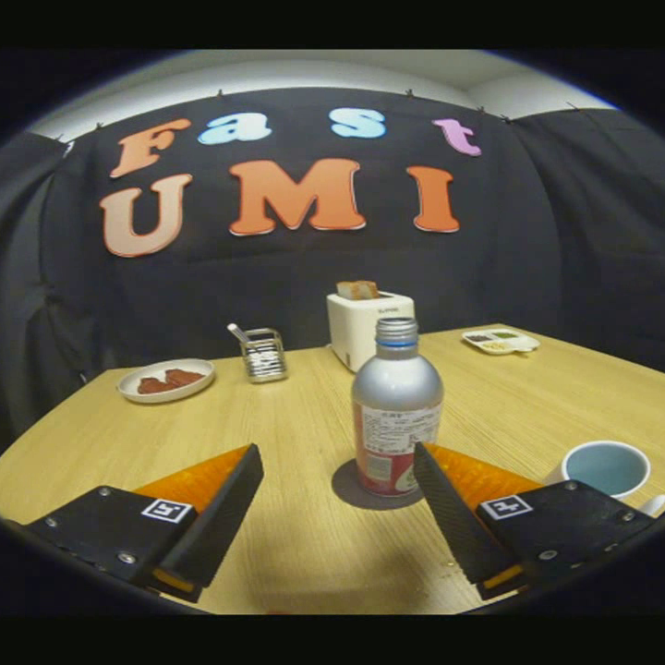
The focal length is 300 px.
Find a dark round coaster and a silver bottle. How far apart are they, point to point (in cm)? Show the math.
Dark round coaster: at (349, 488), depth: about 23.9 cm
Silver bottle: at (396, 405), depth: about 19.2 cm
Difference across the image: about 10.2 cm
Depth difference = 23.9 - 19.2 = 4.7 cm
Straight-line distance = sqrt(difference across the image^2 + depth difference^2) = sqrt(10.2^2 + 4.7^2) = 11.2 cm
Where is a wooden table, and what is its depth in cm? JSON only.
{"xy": [284, 425], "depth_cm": 36.2}
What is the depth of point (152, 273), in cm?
63.4
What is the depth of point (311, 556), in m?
0.16
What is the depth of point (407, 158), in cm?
59.6
